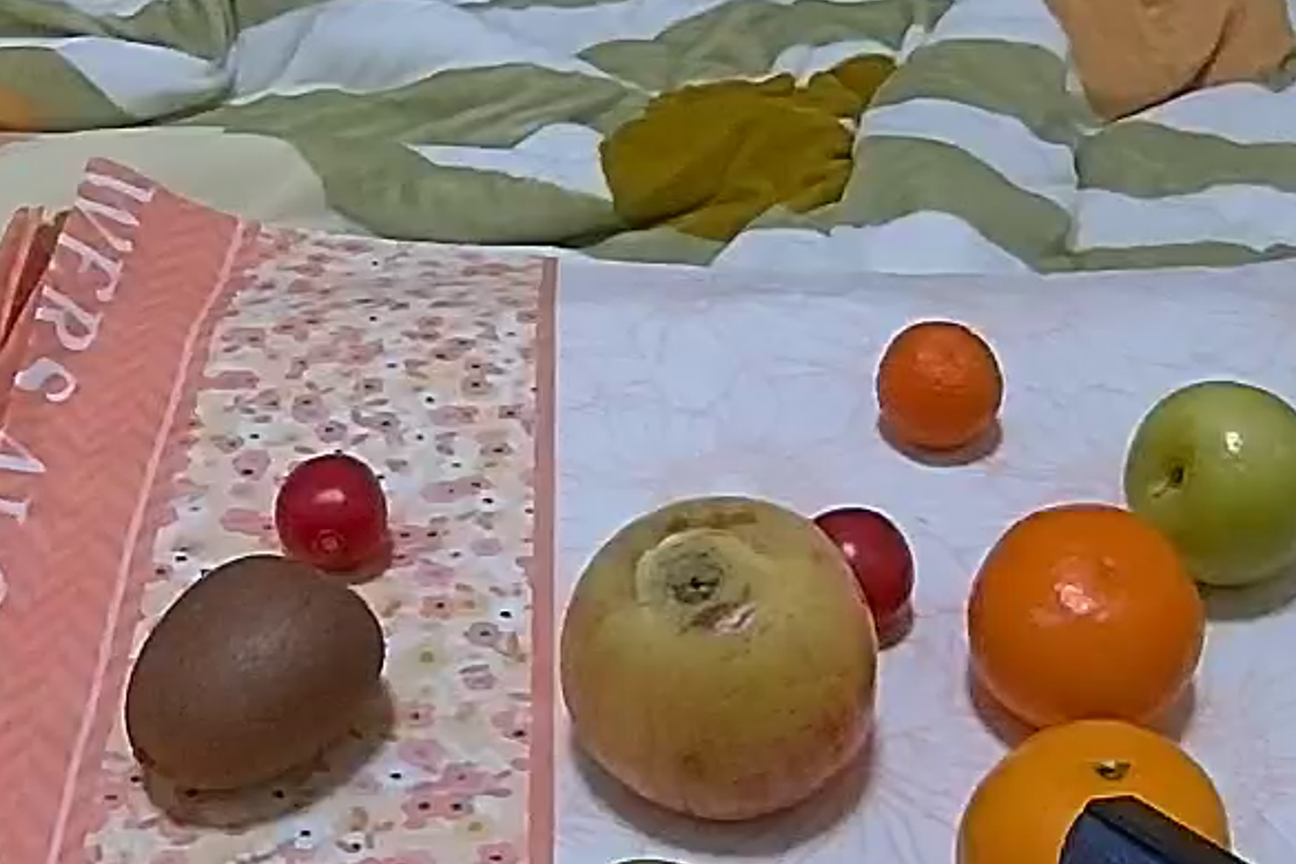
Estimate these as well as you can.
- If a caption for this image read 'the small red fruit at <333, 512> is on the left, the green apple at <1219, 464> is on the right', would the caption contain an error?
- No
- From this camera angle, which side of the small red fruit at <333, 512> should you search to find the green apple: right or left?
- Right
- For a loop over y counting down from height-1 in top-left-origin pixel coordinates, which is reached first, the brown kiwi or the green apple?
- The brown kiwi
- If the photo were rotated a quarter turn counterclockwise, would the brown kiwi end up nearer the top or bottom?
- Bottom
- If air were blown at the brown kiwi from the photo's middle outward, which way would the brown kiwi be pushed, left or right?
- Left
